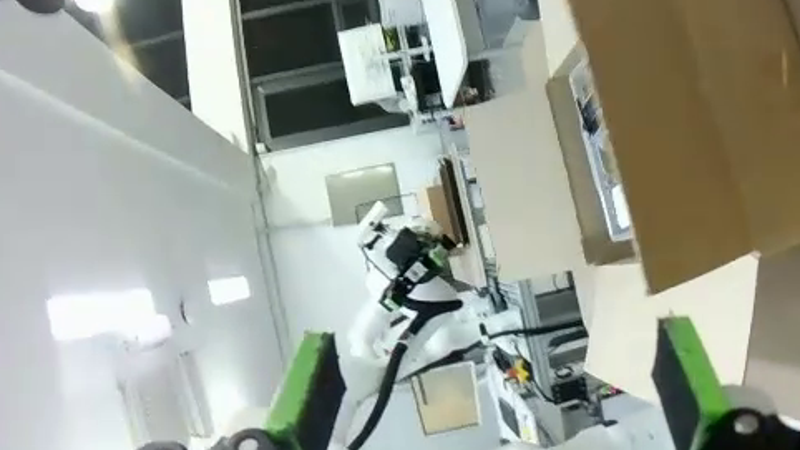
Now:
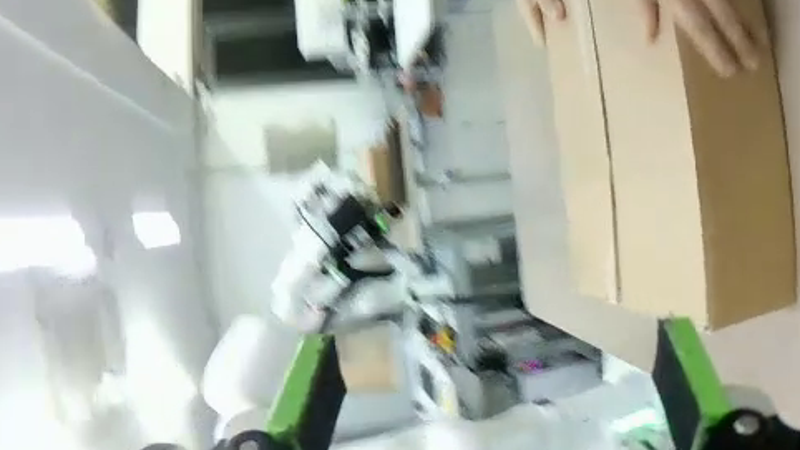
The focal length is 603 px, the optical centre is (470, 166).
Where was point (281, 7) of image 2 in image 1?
[330, 62]
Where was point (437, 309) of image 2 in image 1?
[509, 342]
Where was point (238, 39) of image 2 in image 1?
[289, 96]
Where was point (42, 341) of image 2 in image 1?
[123, 406]
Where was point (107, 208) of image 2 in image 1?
[177, 274]
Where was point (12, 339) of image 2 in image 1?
[93, 407]
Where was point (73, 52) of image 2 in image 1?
[128, 126]
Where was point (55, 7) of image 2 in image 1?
[105, 85]
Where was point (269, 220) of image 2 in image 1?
[340, 270]
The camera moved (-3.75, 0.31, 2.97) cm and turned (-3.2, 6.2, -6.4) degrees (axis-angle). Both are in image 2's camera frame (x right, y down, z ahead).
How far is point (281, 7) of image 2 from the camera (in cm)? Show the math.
In image 1: (330, 62)
Lens distortion: too large to triangulate
Estimated depth ≈ 502.1 cm
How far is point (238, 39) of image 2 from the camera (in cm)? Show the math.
In image 1: (289, 96)
Lens distortion: too large to triangulate
Estimated depth ≈ 496.4 cm
